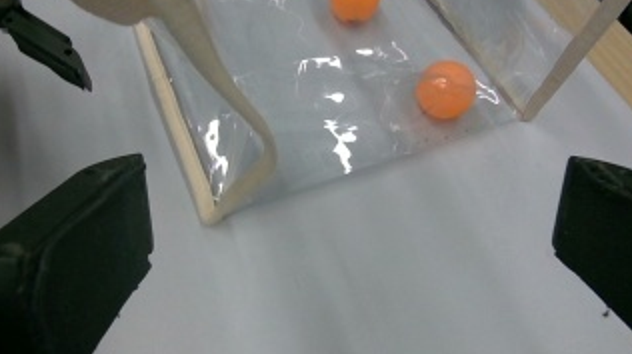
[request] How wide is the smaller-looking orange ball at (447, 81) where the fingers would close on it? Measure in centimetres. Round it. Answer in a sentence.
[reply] The real width of the smaller-looking orange ball at (447, 81) is roughly 4 cm.
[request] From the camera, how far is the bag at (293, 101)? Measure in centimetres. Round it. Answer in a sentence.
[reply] Seen from the camera, the bag at (293, 101) lies at a depth of 31 cm.
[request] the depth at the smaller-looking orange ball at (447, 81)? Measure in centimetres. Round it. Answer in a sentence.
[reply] Measured from the camera, the smaller-looking orange ball at (447, 81) is 30 cm away.
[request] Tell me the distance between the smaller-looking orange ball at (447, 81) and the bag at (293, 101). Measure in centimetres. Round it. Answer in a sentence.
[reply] Taking depth into account, the smaller-looking orange ball at (447, 81) and the bag at (293, 101) are 11 cm apart.
